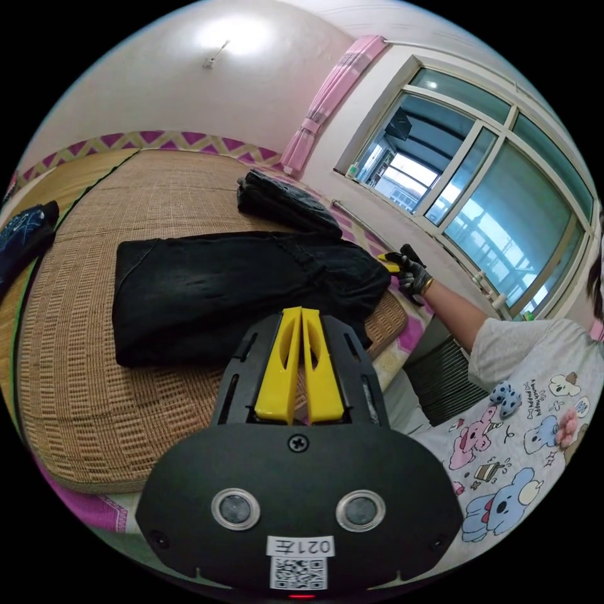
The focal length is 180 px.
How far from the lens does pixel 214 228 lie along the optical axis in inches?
14.62

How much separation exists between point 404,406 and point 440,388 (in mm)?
754

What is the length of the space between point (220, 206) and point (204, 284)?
0.360m

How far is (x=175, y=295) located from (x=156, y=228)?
0.771 feet

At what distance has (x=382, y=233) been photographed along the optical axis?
1.150 metres

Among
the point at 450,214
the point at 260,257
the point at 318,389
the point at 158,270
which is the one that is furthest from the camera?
the point at 450,214

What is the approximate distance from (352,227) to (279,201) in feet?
2.365

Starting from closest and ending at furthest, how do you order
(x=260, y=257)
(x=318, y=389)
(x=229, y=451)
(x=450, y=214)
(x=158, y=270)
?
(x=229, y=451), (x=318, y=389), (x=158, y=270), (x=260, y=257), (x=450, y=214)

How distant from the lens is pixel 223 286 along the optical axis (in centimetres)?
25.2

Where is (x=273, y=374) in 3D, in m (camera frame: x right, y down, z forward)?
(-0.014, 0.030, 0.076)

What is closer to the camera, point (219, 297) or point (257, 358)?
point (257, 358)

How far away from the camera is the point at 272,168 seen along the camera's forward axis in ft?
5.213

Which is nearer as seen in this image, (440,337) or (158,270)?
(158,270)

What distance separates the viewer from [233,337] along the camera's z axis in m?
0.217

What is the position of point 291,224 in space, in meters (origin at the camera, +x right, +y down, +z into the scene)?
(-0.044, -0.267, 0.541)

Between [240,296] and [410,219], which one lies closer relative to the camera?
[240,296]

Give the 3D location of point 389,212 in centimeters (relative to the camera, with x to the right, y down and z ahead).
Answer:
(60.5, -67.6, 109.1)

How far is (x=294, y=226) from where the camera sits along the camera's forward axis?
545mm

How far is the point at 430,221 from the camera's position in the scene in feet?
3.314

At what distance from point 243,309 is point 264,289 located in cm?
5.7

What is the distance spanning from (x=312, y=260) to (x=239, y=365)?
35.8 centimetres

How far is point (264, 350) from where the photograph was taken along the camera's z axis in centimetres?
8.6

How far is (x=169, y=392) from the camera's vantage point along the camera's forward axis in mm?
150
